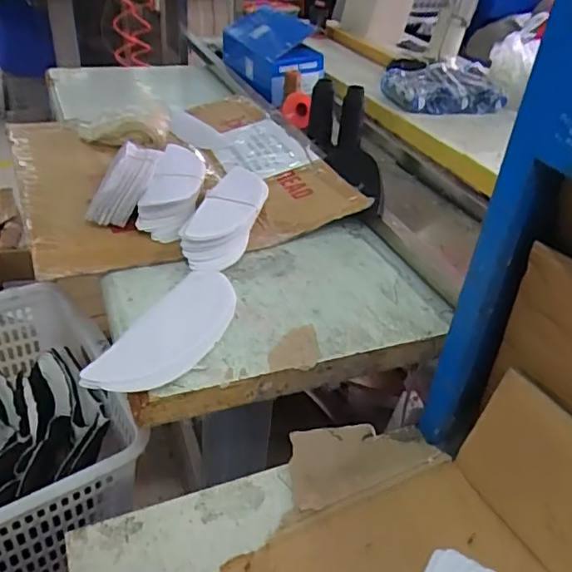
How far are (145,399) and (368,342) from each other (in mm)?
254

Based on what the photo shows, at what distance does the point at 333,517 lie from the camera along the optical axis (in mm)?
527

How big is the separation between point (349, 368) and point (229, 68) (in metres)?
1.178

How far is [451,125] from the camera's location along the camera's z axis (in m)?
1.120

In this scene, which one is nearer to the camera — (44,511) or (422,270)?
(44,511)

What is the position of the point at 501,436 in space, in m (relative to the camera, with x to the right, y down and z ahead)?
(0.202, 0.140, 0.534)

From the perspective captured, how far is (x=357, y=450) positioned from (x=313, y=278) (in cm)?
25.4

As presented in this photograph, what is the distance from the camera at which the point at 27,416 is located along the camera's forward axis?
2.578 ft

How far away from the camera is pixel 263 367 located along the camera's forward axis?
60.9cm

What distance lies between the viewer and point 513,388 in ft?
1.711

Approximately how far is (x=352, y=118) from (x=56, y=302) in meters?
0.625

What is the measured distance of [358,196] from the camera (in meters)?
0.878

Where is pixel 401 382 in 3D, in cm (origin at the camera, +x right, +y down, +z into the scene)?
(26.7, 22.3, 131.4)

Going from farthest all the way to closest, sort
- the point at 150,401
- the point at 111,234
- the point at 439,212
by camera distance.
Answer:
the point at 439,212
the point at 111,234
the point at 150,401

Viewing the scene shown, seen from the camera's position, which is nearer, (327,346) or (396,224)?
(327,346)

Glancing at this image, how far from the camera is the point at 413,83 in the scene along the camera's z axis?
1.146 metres

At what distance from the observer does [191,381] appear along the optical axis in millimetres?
584

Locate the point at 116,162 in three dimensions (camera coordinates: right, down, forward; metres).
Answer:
(-0.257, -0.188, 0.867)

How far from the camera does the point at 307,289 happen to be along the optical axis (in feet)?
2.417

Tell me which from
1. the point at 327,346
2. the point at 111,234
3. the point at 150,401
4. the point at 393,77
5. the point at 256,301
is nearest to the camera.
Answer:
the point at 150,401

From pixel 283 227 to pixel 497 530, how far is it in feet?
1.601

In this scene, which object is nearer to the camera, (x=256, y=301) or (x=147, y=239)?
(x=256, y=301)

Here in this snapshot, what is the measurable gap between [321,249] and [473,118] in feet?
1.739
